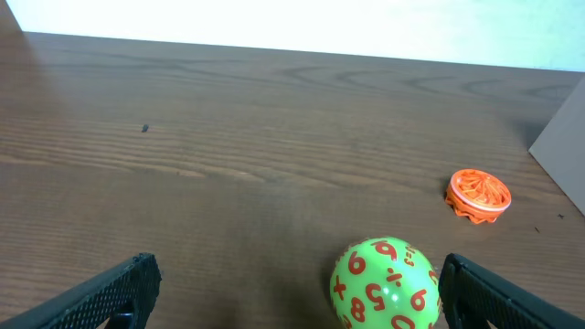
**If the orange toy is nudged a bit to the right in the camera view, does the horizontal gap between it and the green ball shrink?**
No.

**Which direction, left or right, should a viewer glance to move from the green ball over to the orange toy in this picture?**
Right.

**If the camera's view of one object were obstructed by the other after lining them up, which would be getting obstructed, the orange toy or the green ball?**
The orange toy.

